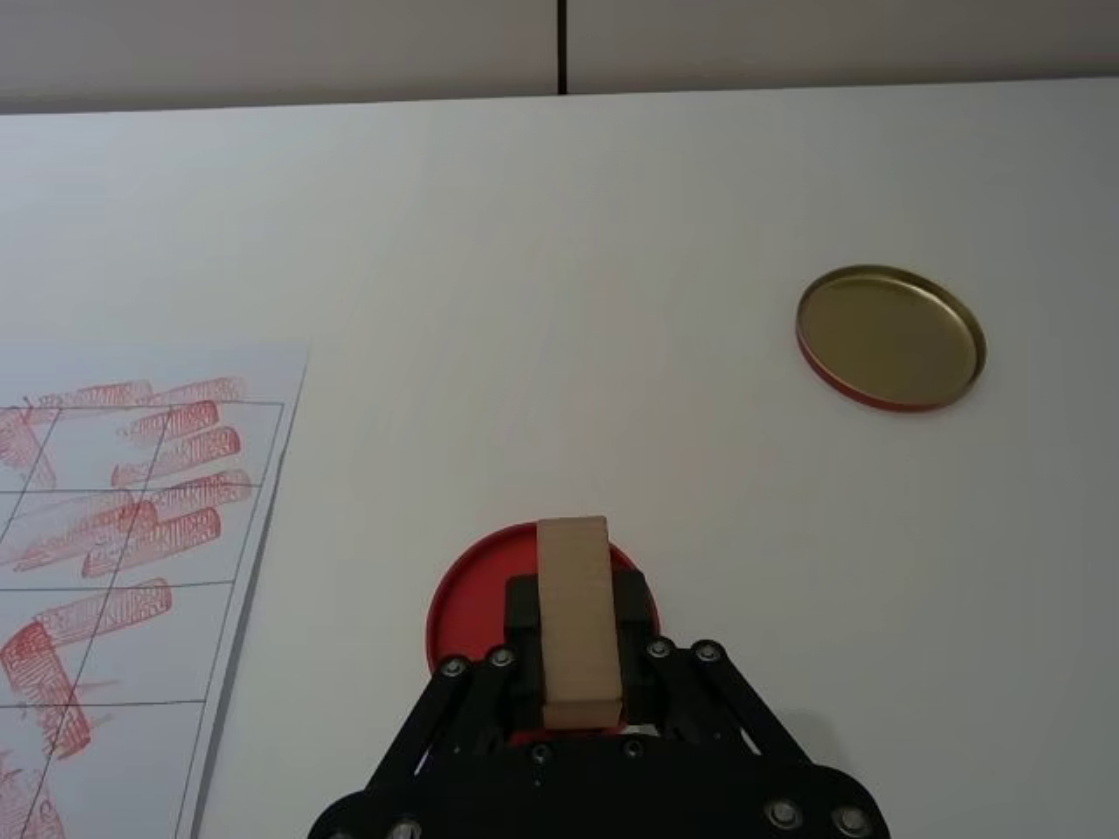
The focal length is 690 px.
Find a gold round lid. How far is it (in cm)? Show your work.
Location: (890, 338)
Edges: (800, 303), (977, 374)
Size in the image = sqrt((977 - 800)**2 + (374 - 303)**2) = 191 px
Physical size ~ 8.2 cm
Depth = focal length * physical size / size in the image = 690 * 8.2 / 191 = 29.6 cm
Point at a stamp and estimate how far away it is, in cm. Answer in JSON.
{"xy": [576, 616], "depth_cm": 17.4}
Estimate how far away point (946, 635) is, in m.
0.240
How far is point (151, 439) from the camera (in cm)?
26.9
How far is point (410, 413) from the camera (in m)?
0.283
